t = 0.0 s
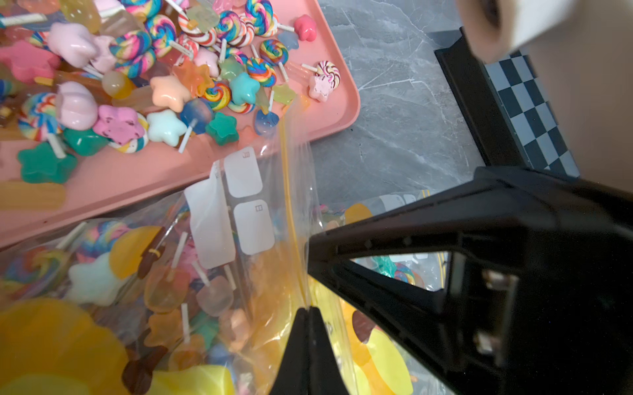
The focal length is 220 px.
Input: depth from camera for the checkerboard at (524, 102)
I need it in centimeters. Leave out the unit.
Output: 29.4
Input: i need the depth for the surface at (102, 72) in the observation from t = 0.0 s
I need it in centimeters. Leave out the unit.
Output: 14.0
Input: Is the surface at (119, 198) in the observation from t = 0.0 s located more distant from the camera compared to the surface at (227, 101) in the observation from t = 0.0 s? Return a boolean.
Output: false
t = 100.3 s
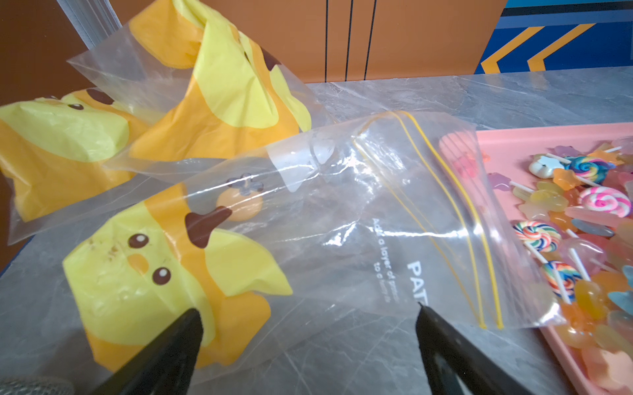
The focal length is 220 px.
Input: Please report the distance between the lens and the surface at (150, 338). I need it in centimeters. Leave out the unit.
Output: 10.0
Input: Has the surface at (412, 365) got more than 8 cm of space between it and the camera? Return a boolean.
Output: true
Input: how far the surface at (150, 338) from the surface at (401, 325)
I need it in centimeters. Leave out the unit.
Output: 14.1
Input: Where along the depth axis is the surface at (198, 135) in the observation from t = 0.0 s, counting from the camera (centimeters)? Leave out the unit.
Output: 16.3
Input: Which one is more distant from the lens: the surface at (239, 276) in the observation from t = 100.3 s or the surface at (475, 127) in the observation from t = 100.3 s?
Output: surface at (475, 127) in the observation from t = 100.3 s
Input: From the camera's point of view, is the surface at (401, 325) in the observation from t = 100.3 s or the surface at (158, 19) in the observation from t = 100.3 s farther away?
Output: surface at (401, 325) in the observation from t = 100.3 s
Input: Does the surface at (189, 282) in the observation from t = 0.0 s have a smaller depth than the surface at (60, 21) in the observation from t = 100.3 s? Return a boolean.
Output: true
